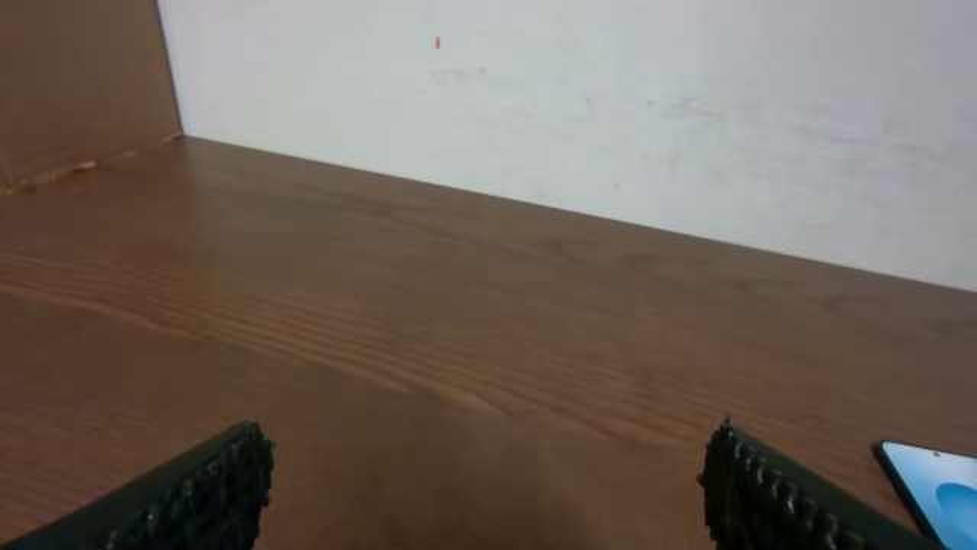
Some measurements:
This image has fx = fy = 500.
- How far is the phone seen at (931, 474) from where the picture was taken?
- About 31.2cm from the camera.
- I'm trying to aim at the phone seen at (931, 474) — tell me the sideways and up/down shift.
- Translate 28.0cm right and 17.9cm down.
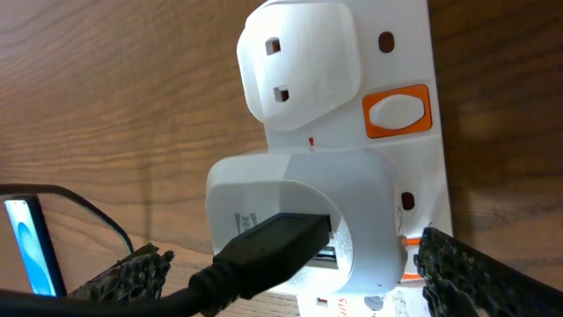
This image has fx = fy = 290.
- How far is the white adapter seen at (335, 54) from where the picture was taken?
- About 9.7cm from the camera.
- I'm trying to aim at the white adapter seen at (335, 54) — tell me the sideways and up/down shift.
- Translate 1.9cm right and 6.3cm up.
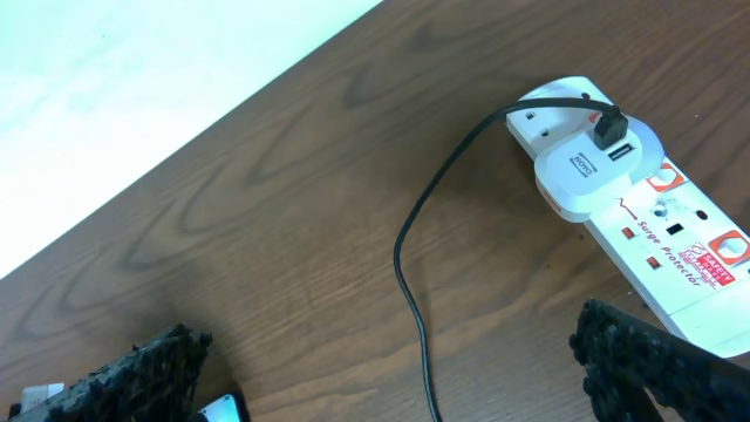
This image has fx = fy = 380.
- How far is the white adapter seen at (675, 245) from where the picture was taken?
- About 23.1cm from the camera.
